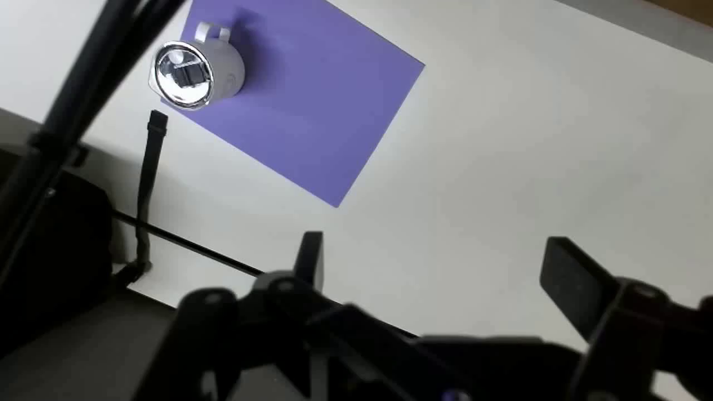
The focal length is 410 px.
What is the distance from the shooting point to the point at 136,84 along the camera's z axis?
2.119ft

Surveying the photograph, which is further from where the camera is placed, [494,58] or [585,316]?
[494,58]

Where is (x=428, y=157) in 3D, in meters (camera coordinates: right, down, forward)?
(0.105, -0.067, 0.614)

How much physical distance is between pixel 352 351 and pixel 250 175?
0.623 metres

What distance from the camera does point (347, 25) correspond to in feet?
1.827

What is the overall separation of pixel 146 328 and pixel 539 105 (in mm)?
780

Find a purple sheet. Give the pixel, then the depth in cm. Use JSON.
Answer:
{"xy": [323, 112], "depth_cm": 61.2}

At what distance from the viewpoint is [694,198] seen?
0.572 metres

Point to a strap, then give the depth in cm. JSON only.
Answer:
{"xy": [148, 178], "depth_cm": 71.5}

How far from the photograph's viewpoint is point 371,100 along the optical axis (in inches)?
23.34

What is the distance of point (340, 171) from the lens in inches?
25.44

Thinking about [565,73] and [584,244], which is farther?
[584,244]

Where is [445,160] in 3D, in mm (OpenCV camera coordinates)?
(130, -63, 611)

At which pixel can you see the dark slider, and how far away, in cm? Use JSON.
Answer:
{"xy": [190, 73], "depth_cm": 52.1}

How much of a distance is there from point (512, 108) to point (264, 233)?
44.8cm

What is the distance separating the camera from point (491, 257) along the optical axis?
2.174 feet

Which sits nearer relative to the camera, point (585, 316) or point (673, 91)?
point (585, 316)

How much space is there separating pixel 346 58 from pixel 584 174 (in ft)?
1.234

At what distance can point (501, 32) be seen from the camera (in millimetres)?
529

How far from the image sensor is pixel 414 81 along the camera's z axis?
1.874ft
